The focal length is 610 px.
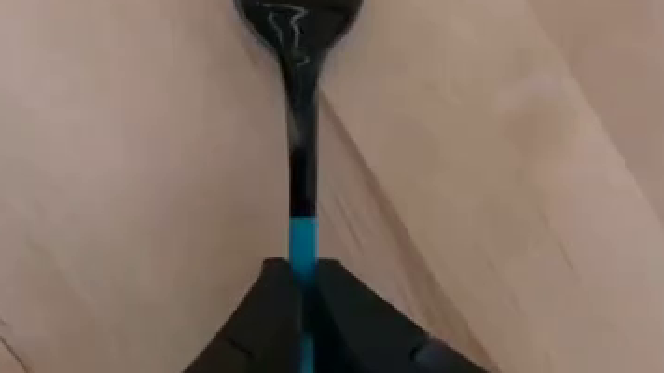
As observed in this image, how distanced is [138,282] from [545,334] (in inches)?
3.16

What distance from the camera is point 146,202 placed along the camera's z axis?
114 mm

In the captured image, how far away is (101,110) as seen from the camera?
4.45 inches

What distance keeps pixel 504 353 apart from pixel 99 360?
0.258 feet

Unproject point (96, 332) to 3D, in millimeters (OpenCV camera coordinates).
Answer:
(-45, 28, 111)

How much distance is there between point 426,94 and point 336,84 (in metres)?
0.018

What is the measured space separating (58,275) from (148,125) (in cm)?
3.4

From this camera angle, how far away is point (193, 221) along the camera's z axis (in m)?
0.115

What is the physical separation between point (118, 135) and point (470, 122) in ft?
0.229

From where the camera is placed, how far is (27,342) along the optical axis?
10.9 cm

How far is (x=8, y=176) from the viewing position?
0.110 meters

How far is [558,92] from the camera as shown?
0.128 m

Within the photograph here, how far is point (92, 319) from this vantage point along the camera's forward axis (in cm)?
11.1

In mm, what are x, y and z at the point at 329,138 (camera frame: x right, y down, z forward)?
(-1, -9, 120)

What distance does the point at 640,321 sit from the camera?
0.422 ft

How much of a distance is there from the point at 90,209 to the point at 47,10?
1.59 inches

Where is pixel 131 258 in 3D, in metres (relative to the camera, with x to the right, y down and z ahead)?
(-0.039, 0.014, 0.113)

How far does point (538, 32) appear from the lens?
128 millimetres
